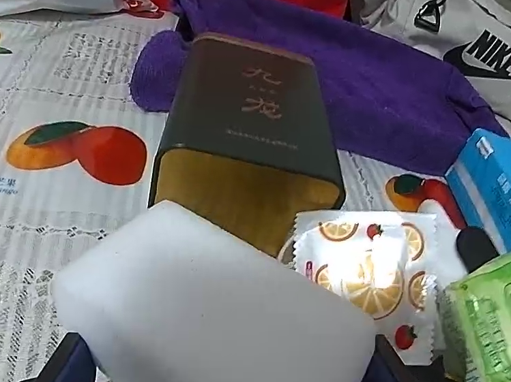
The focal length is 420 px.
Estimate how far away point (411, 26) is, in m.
0.42
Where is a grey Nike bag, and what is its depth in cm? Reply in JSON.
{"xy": [458, 30], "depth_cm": 40.8}
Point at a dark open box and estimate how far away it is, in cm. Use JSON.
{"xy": [246, 139], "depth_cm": 16.9}
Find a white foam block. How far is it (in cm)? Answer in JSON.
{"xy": [212, 336], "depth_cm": 9.7}
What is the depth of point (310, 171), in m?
0.17
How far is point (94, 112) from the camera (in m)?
0.26
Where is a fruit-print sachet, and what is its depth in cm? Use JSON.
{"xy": [369, 268], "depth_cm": 16.6}
